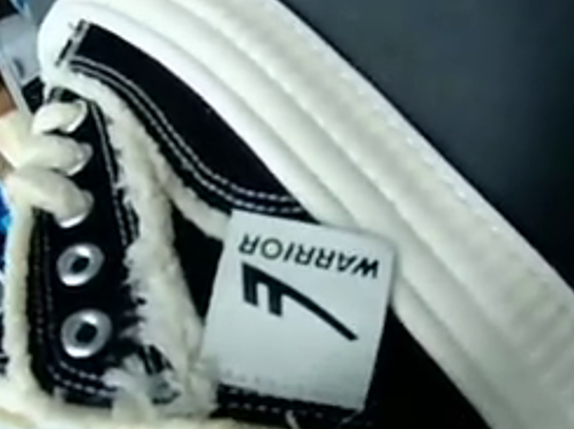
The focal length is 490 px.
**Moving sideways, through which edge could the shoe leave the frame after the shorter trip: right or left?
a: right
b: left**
b

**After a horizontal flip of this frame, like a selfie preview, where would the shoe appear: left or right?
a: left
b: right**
b

